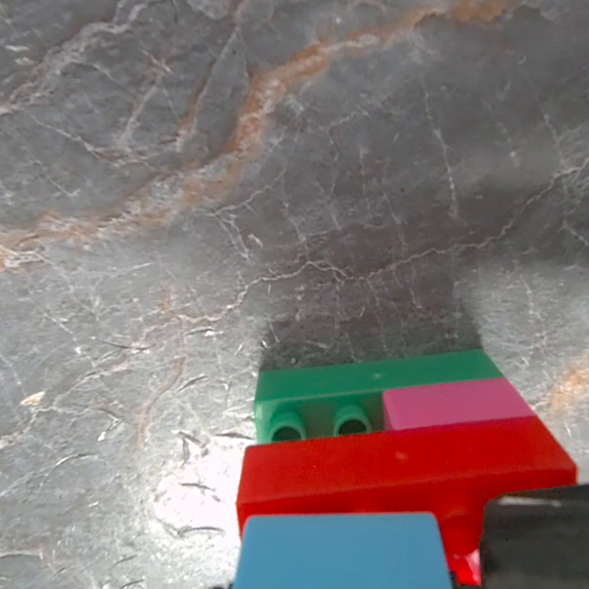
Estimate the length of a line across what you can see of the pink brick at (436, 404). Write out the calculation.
Actual size ≈ 3.3 cm
Endpoints: (384, 410), (521, 396)
Apparent size = √((521 - 384)² + (410 - 396)²) = 138 px
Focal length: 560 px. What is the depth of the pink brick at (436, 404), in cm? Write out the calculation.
Depth = focal length · actual size / apparent size = 560 · 3.3 / 138 = 13.4 cm
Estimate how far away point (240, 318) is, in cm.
15.0
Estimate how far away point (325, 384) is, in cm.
14.8
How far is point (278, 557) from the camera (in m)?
0.088
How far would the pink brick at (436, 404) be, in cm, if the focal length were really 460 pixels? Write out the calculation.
Depth = focal length · actual size / apparent size = 460 · 3.3 / 138 = 11.0 cm
